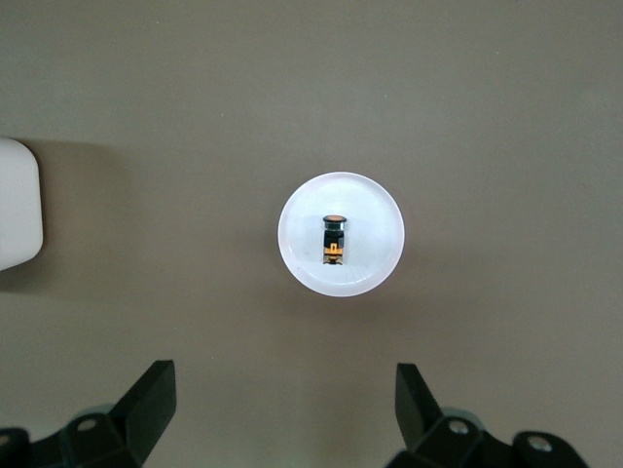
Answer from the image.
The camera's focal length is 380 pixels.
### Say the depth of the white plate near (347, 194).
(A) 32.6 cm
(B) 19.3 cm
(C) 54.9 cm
C

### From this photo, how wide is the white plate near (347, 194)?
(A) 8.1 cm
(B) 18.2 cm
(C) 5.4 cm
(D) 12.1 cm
B

